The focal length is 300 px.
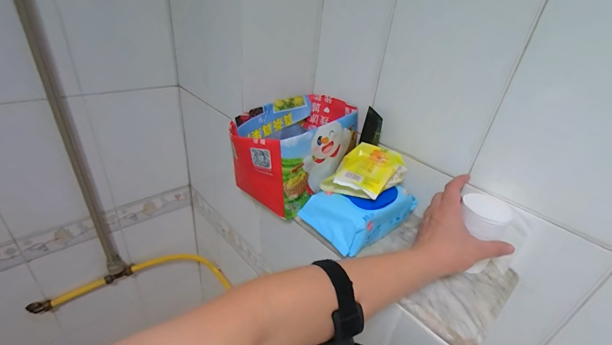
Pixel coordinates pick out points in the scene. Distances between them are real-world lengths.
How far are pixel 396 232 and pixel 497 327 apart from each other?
262 mm

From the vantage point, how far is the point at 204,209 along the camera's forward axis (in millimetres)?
871

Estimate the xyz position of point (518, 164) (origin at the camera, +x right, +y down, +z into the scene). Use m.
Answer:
(0.319, -0.012, 0.454)

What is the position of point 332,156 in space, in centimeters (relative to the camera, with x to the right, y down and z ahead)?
(4.8, -2.9, 54.1)

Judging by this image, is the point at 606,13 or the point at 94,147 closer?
the point at 606,13

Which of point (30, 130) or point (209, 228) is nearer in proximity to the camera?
point (30, 130)

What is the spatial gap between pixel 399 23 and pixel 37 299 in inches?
41.19

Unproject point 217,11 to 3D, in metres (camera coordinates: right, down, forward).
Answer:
(-0.193, -0.352, 0.665)

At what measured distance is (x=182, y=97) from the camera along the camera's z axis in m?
0.79

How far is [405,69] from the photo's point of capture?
1.769 ft

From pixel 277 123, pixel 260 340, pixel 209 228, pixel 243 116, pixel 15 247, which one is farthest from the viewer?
pixel 209 228

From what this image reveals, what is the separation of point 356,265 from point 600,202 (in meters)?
0.34

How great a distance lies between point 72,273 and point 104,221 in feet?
0.53

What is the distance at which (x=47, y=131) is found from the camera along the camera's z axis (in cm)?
65.0

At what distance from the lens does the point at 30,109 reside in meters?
0.60

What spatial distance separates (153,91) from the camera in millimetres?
741

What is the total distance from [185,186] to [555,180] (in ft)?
2.82

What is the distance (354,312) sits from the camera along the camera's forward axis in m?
0.30

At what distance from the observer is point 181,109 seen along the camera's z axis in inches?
31.76

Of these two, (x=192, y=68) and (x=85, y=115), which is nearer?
(x=85, y=115)

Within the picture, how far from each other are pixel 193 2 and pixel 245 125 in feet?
1.00

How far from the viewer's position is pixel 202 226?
1.00m

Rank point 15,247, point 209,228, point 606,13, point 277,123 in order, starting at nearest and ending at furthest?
point 606,13 → point 277,123 → point 15,247 → point 209,228
